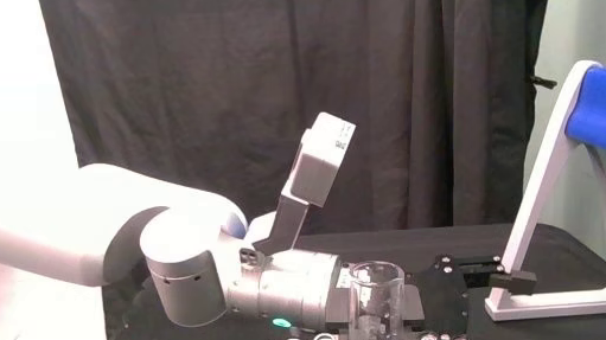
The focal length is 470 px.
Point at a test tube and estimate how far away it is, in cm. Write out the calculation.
Pixel: (375, 318)
Edge pixels: (348, 329), (402, 328)
Span in the image = sqrt((402 - 348)**2 + (329 - 328)**2) = 54 px
Physical span ~ 1.7 cm
Depth = focal length * physical span / span in the image = 470 * 1.7 / 54 = 14.8 cm
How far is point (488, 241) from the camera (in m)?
0.683
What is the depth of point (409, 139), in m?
1.089
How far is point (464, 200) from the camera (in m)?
0.897
